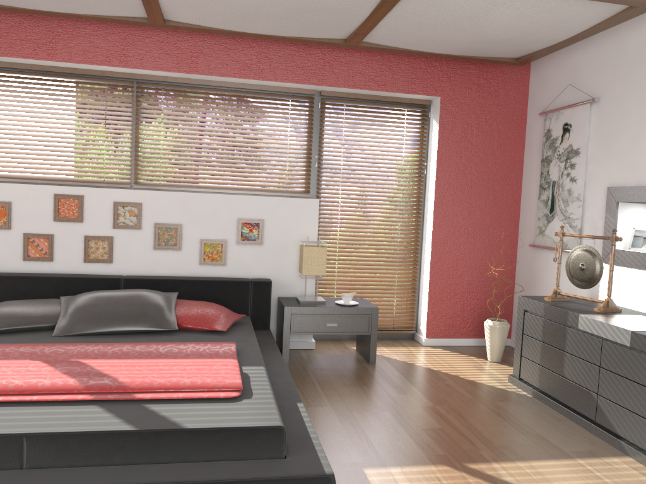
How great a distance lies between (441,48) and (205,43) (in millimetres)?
1775

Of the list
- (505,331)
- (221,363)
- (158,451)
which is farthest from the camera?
(505,331)

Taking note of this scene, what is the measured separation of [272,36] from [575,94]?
229 cm

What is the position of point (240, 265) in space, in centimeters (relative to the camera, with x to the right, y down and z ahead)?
(-64, 18, 434)

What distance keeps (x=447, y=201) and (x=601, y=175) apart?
123cm

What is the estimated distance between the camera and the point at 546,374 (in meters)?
3.47

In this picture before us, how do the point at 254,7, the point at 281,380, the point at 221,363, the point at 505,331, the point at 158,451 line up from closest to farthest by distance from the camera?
the point at 158,451 → the point at 221,363 → the point at 281,380 → the point at 254,7 → the point at 505,331

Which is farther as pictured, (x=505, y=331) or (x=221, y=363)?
(x=505, y=331)

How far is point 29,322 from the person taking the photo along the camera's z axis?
3333 mm

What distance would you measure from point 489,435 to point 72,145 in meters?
3.62

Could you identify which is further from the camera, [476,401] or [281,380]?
[476,401]

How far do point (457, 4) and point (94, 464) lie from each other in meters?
2.96

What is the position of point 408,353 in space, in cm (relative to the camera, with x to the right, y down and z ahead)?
(69, 90, 450)

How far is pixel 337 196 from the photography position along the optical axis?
15.6ft

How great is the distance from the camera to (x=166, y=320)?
3.49m

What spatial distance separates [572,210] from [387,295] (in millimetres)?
1643

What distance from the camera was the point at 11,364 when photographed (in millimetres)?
2549

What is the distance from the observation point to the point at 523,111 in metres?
4.80

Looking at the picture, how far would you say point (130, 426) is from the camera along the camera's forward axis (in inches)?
80.9

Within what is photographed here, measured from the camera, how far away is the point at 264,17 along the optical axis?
11.6 feet

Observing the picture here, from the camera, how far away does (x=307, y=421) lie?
2502mm

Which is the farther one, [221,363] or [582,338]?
[582,338]

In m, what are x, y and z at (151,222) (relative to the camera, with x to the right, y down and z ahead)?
(-1.29, -0.14, 4.18)
